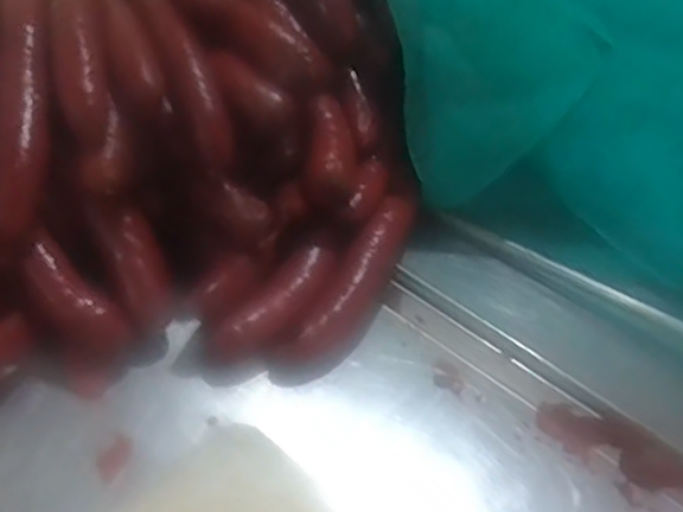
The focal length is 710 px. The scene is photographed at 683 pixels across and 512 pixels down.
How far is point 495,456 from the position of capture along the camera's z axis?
19.04 inches

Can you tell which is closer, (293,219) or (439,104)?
(293,219)

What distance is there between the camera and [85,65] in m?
0.476

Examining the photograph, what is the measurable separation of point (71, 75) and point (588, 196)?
41.9cm

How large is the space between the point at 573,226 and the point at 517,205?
0.049 meters

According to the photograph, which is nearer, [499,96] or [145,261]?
[145,261]

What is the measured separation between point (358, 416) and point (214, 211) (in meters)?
0.183

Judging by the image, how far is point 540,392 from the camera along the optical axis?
1.686 ft

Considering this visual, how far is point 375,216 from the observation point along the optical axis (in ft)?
1.845

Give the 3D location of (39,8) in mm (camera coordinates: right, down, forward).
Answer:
(-227, -186, 517)

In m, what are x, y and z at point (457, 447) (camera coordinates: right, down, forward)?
(0.079, 0.131, 0.489)

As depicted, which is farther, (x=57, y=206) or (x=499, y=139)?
(x=499, y=139)

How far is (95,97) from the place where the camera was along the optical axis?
1.540 ft

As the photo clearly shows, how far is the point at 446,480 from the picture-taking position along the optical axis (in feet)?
1.568

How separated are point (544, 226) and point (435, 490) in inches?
9.77

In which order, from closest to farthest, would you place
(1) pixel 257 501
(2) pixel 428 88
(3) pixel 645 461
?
(1) pixel 257 501
(3) pixel 645 461
(2) pixel 428 88

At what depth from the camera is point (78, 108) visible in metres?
0.468

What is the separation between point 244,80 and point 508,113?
0.221 meters

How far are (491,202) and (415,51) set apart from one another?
0.141m

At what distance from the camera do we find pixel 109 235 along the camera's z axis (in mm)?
497

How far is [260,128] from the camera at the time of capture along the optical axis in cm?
51.1

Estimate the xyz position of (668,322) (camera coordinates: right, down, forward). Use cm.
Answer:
(24.4, 5.0, 54.8)

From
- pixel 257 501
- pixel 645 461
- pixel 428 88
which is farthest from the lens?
pixel 428 88
